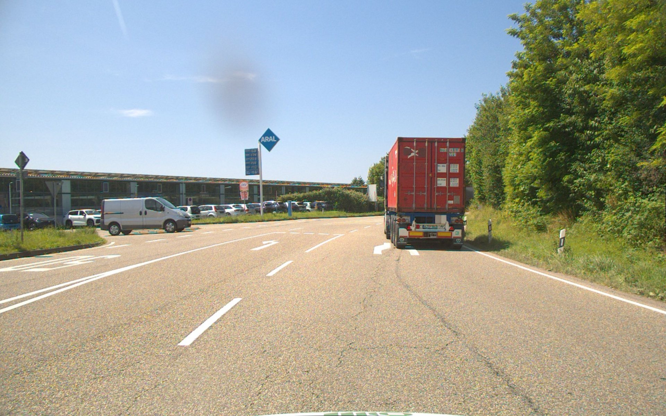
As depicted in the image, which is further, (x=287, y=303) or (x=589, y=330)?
(x=287, y=303)

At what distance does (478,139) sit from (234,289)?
36.2 m

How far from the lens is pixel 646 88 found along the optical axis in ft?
58.6

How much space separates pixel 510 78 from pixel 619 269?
13.1 metres

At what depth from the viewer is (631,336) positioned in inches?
267

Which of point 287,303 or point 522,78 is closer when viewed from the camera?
point 287,303

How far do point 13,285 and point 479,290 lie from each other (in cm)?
856

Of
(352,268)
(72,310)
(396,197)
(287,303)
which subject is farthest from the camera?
(396,197)

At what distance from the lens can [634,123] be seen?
56.6ft

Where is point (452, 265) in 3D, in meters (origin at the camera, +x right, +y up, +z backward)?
(3.05, -1.55, -14.94)

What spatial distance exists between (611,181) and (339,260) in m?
8.99

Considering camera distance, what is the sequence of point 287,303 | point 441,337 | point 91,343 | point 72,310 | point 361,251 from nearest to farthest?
point 91,343
point 441,337
point 72,310
point 287,303
point 361,251

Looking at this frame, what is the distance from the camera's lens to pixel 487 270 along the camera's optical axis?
13.9 meters

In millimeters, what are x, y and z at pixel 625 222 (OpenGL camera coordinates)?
(8800, -509, -17181)

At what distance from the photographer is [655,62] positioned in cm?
1650

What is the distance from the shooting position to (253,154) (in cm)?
5154

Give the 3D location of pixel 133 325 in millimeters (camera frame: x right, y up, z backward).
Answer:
(-2571, -1448, -7018)

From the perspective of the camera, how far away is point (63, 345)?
19.6 feet

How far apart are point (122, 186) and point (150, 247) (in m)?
44.8

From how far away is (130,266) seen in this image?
13.5m

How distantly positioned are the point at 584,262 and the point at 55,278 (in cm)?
1181

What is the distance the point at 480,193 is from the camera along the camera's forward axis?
5040 centimetres

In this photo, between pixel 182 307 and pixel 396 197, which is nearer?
pixel 182 307
